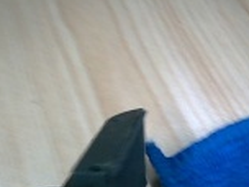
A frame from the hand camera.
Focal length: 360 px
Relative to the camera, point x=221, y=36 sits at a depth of 5.3 inches.
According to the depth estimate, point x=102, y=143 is 3.2 inches from the camera.
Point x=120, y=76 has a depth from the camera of 5.3 inches.
